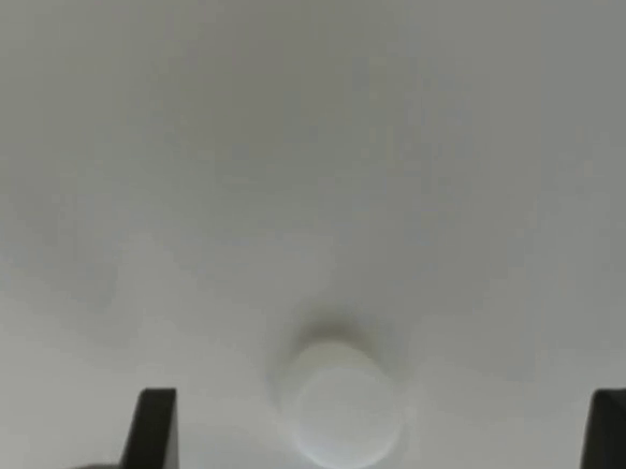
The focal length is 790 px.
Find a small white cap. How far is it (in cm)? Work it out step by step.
Position in the image: (346, 418)
Opposite edges: (281, 415), (399, 394)
Size in the image = √((399 - 281)² + (415 - 394)²) = 120 px
Actual size ≈ 2.7 cm
Distance from the camera = focal length · actual size / size in the image = 790 · 2.7 / 120 = 17.8 cm
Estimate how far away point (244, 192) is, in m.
0.17
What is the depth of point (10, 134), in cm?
16.8
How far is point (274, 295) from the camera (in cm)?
17.3
